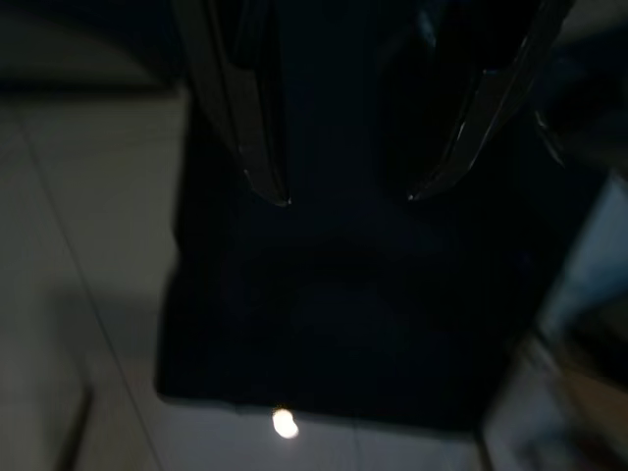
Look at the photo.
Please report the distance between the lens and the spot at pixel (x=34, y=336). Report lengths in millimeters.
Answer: 848
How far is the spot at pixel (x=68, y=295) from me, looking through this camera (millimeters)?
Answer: 820
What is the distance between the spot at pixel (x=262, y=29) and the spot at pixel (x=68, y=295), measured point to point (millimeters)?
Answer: 925
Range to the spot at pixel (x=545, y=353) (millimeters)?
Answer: 926
